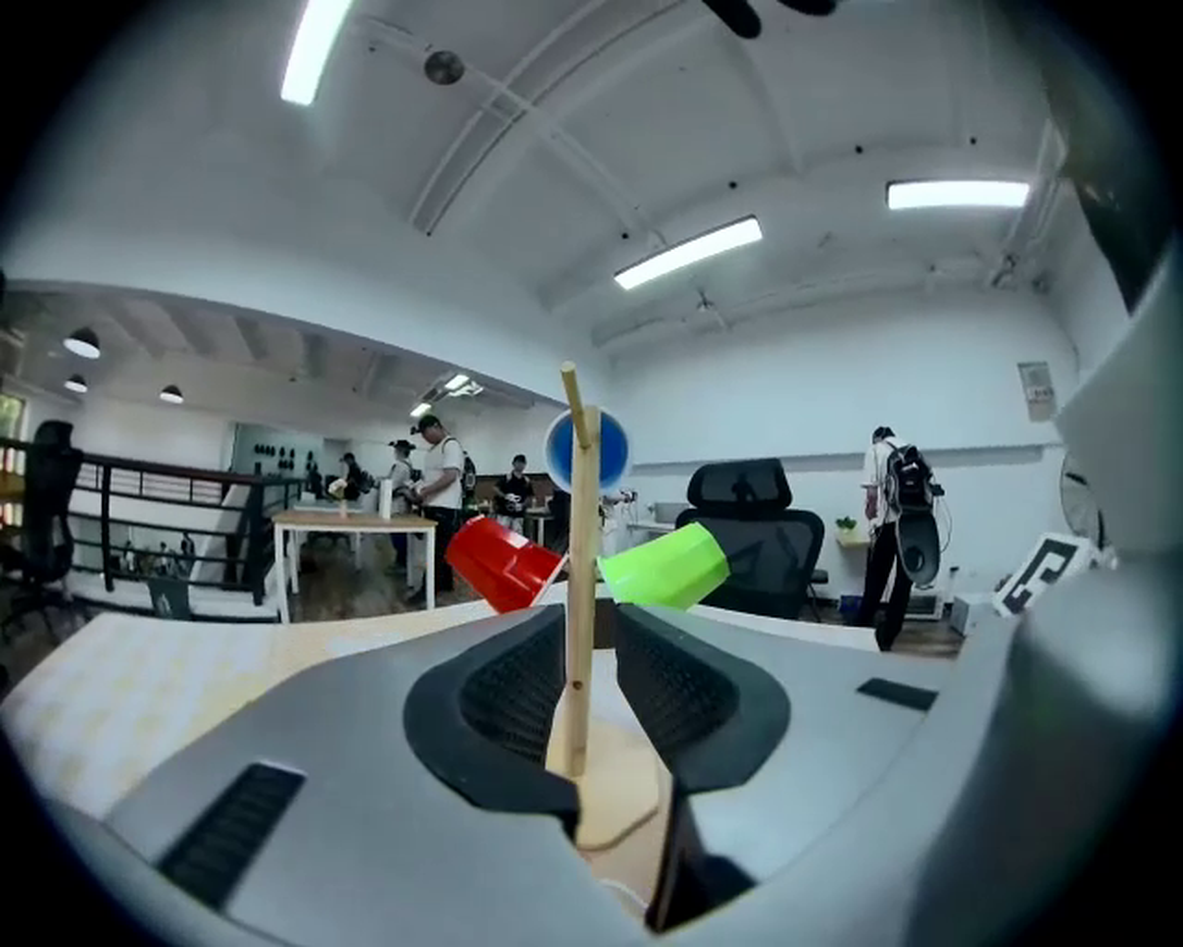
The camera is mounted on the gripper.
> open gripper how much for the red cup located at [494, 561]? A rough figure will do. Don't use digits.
five centimetres
